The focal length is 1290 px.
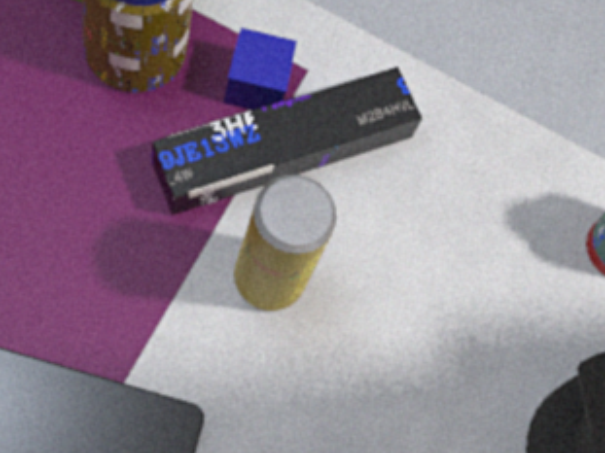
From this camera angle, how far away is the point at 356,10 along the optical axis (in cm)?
192.7

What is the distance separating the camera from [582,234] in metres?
0.980

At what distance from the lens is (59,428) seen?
861 mm

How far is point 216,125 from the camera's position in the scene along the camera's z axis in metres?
0.926

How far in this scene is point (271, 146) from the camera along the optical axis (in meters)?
0.926

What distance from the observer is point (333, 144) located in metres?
0.934

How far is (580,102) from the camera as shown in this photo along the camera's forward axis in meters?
1.929
